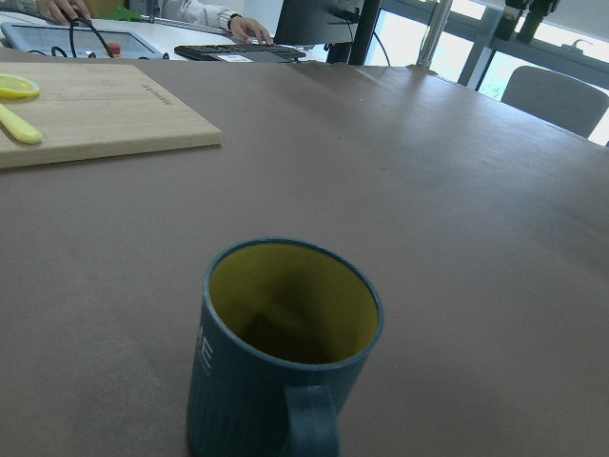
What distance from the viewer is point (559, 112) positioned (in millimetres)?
2050

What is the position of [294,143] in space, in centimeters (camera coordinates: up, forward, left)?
(11.8, 60.1, 1.4)

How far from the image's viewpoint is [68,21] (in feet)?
3.77

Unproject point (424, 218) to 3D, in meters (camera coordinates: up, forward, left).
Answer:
(0.014, 0.510, -0.139)

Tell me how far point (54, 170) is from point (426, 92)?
902mm

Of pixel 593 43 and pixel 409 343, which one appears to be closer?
pixel 409 343

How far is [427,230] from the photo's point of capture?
48.8 cm

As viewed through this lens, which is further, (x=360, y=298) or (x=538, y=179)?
(x=538, y=179)

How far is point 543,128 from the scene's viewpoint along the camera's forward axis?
1.07m

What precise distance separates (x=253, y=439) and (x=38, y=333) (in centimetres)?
15.6

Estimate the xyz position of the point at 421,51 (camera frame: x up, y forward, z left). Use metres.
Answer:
(0.541, 1.339, -0.353)

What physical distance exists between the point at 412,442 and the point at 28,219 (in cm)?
31.9

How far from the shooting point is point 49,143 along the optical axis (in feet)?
1.34

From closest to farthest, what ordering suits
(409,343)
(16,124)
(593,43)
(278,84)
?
1. (409,343)
2. (16,124)
3. (278,84)
4. (593,43)

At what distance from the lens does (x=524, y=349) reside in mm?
360

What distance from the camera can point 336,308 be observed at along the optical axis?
9.19 inches

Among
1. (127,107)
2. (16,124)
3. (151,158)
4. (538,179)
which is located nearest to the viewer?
(16,124)

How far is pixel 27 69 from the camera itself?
0.55m

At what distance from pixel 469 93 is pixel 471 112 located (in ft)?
0.72

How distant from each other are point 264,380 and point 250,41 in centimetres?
149.3

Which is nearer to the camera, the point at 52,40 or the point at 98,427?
the point at 98,427

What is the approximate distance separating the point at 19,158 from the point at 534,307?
488 mm

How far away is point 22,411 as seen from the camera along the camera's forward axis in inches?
8.68
